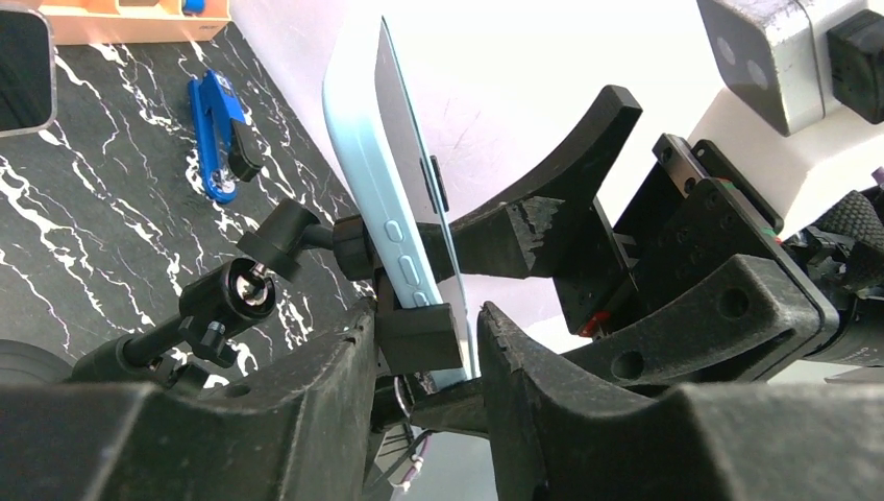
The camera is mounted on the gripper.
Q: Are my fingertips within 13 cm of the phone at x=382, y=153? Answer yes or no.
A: yes
